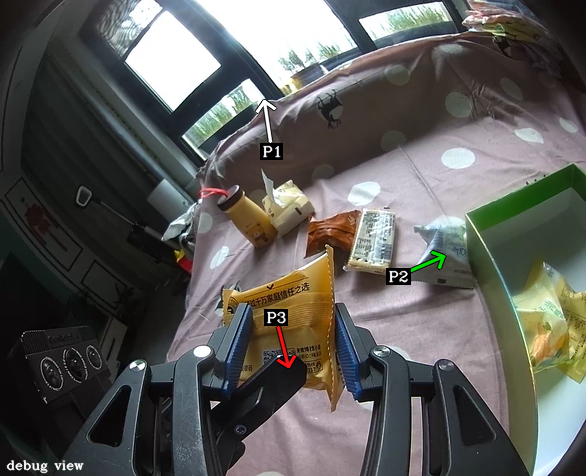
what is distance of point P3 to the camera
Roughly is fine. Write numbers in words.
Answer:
Eight centimetres
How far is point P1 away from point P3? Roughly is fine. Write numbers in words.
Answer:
One hundred thirty-four centimetres
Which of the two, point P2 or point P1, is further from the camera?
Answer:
Point P1
